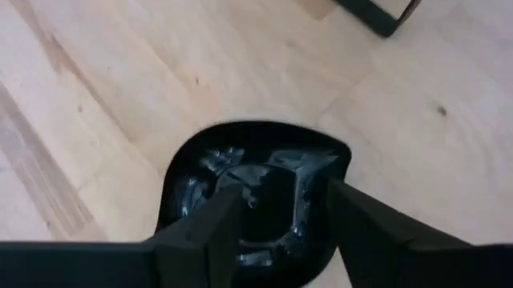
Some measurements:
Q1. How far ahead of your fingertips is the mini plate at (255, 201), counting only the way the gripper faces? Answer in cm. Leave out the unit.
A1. 2.7

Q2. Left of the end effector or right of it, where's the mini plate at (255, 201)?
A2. left

